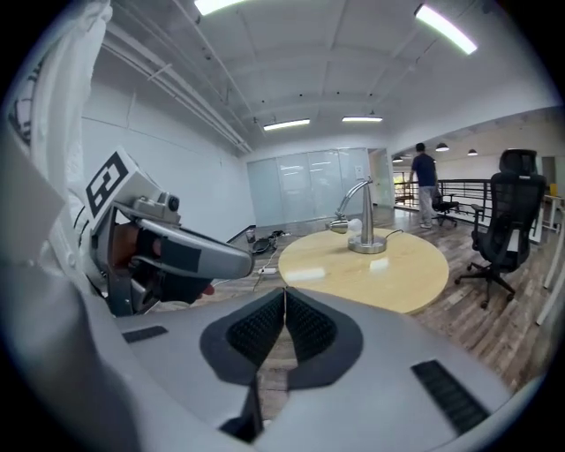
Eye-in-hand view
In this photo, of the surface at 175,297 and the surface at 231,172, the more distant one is the surface at 231,172.
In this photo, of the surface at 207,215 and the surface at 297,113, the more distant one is the surface at 297,113.
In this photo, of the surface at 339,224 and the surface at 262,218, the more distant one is the surface at 262,218.
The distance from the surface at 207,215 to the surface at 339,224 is 9 feet.
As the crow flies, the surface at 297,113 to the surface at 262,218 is 13 feet.
